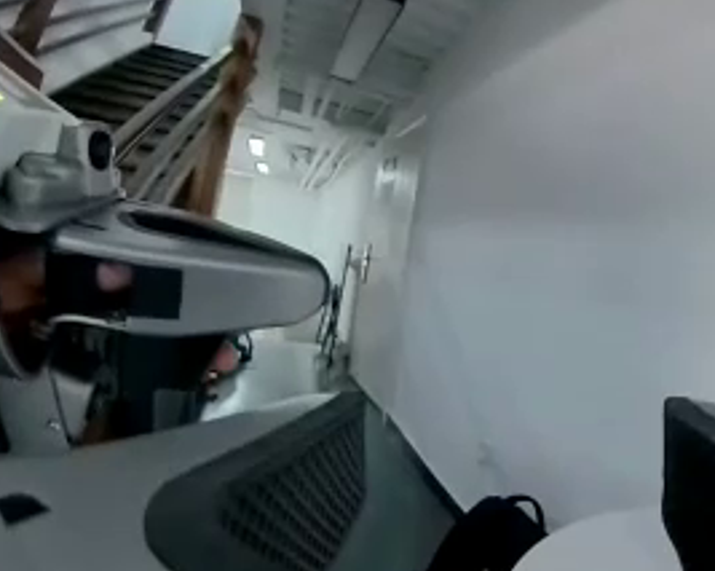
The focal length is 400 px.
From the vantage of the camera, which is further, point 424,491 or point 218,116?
point 218,116

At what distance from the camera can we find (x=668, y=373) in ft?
2.316

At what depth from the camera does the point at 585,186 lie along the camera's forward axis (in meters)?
1.011

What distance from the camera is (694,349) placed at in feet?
2.095

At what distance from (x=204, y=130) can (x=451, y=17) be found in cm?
161.9

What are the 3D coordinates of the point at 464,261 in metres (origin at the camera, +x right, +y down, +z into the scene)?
(0.474, -0.103, 1.800)

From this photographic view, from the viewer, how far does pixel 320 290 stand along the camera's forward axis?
18.0 centimetres

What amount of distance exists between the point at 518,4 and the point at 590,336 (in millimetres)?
1573

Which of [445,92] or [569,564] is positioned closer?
[569,564]

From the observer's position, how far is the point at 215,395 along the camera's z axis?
10.318 feet

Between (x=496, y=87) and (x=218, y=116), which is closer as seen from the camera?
(x=496, y=87)

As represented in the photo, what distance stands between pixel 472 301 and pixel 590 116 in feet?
3.016

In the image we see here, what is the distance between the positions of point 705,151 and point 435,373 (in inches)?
64.81

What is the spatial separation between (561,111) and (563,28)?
1.195ft

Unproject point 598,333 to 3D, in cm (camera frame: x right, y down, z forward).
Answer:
(61.0, 14.7, 93.5)

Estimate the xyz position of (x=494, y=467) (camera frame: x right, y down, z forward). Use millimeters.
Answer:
(464, 697, 1433)

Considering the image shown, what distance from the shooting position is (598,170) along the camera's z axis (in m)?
0.956

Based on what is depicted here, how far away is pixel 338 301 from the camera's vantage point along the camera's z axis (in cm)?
448.4

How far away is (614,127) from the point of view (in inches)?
35.12

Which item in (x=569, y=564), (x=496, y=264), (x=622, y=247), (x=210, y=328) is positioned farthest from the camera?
(x=496, y=264)

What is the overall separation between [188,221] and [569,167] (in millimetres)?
1195

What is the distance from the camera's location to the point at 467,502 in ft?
5.344

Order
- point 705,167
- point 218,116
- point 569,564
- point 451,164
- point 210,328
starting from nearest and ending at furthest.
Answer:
point 210,328, point 569,564, point 705,167, point 451,164, point 218,116
